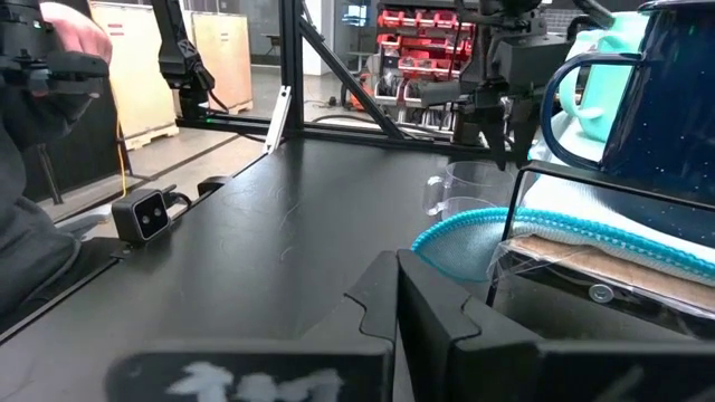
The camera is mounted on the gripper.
[INFO] measured depth of the spot at column 701, row 223: 145 millimetres.
[INFO] which farther the spot at column 150, row 241 or the spot at column 175, row 334: The spot at column 150, row 241.
[INFO] deeper object, the spot at column 420, row 222 vs the spot at column 642, row 206: The spot at column 420, row 222.
[INFO] the spot at column 556, row 238 depth estimate: 139 millimetres.
[INFO] camera depth of the spot at column 226, row 55: 3405 millimetres.
[INFO] distance from the spot at column 642, row 206 to the spot at column 556, row 238: 54 millimetres.
